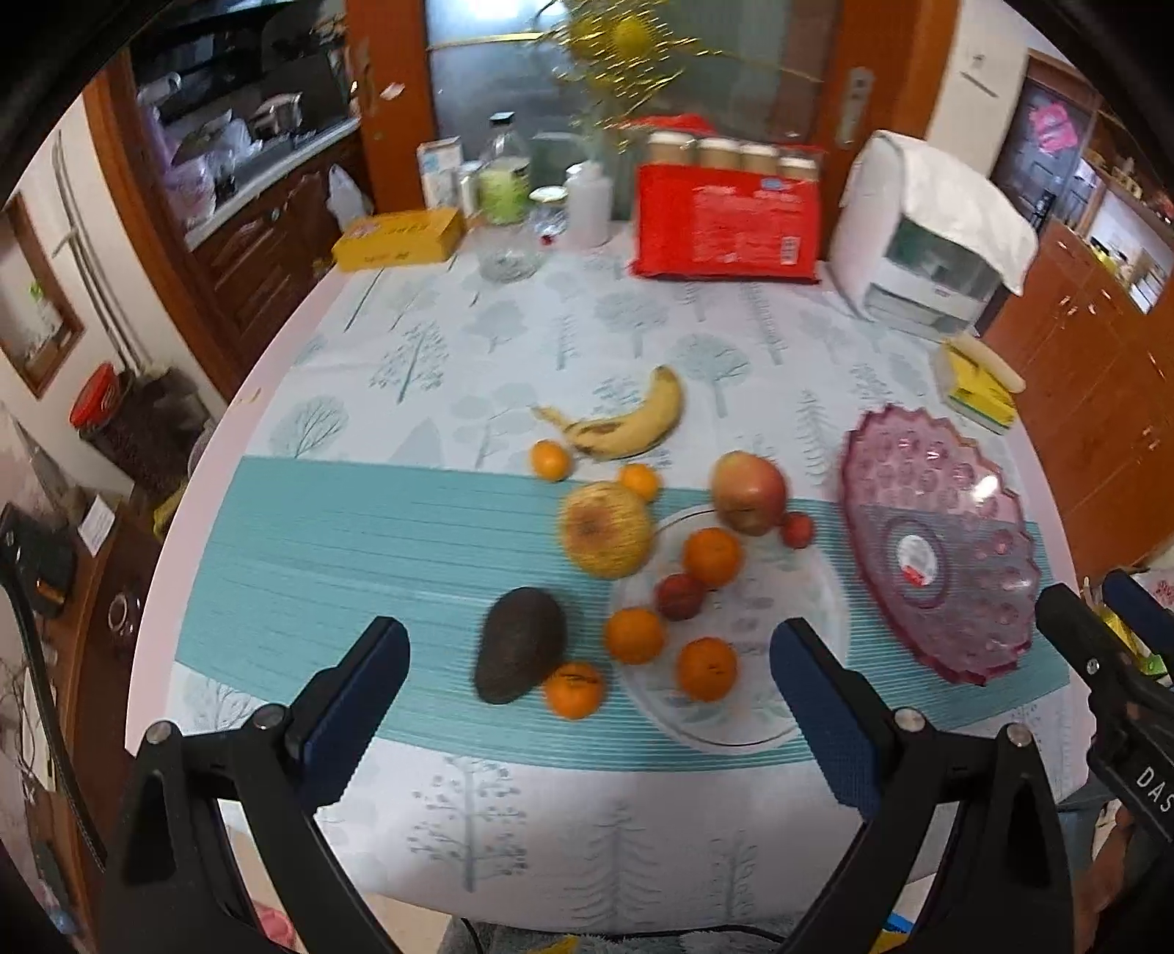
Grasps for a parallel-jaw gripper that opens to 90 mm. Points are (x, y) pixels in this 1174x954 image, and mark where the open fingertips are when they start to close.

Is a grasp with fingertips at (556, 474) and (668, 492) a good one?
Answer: No

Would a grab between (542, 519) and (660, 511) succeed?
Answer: Yes

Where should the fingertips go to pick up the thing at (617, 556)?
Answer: [[544, 525], [666, 547]]

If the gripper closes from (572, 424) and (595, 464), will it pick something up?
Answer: No

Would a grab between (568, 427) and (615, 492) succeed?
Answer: No

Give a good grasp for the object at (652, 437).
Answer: [[616, 408], [663, 469]]

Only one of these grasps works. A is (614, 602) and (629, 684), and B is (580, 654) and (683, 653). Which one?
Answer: A

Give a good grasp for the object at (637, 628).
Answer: [[608, 607], [658, 674]]

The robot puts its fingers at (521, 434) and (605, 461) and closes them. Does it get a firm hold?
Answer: No

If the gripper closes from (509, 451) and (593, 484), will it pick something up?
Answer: Yes

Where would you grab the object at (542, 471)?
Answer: [[520, 470], [581, 467]]

